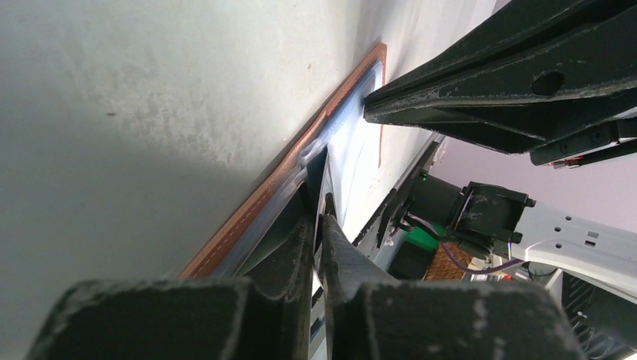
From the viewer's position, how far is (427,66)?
136 millimetres

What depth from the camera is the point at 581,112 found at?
0.12 meters

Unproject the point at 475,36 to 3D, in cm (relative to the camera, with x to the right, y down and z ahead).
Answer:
(5.9, -5.5, 12.1)

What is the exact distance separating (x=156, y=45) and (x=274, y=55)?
40mm

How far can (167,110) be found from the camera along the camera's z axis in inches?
2.91

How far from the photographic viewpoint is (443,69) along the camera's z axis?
130 mm

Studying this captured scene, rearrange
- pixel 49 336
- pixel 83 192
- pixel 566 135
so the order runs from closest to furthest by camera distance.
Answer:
pixel 49 336 < pixel 83 192 < pixel 566 135

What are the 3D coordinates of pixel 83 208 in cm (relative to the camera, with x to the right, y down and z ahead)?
(-4.9, 0.6, 6.6)

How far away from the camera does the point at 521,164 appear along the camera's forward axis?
2.209 feet

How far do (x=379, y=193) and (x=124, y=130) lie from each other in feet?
0.91

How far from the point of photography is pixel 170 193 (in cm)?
8.5

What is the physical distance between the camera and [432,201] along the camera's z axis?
43.3cm

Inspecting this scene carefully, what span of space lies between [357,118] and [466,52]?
2.28 inches

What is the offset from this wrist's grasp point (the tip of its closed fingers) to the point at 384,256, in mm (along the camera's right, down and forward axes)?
(116, 117, 427)

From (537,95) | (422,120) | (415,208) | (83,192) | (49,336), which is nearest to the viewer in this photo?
(49,336)

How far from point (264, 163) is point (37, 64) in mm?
73

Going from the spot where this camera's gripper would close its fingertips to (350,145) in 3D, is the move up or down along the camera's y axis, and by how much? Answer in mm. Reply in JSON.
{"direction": "up", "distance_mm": 37}

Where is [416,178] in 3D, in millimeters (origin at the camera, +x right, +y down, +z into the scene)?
(133, -5, 446)

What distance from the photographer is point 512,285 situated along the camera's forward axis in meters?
0.03

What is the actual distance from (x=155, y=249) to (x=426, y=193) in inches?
15.65

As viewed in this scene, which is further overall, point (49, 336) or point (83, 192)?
point (83, 192)

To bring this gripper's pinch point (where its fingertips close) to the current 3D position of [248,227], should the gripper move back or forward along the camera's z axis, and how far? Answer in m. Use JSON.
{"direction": "back", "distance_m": 0.031}

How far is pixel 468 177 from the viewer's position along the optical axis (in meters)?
0.75

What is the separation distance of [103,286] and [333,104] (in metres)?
0.12

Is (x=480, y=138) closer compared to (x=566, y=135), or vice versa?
(x=566, y=135)

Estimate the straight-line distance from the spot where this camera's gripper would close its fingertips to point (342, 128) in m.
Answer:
0.04
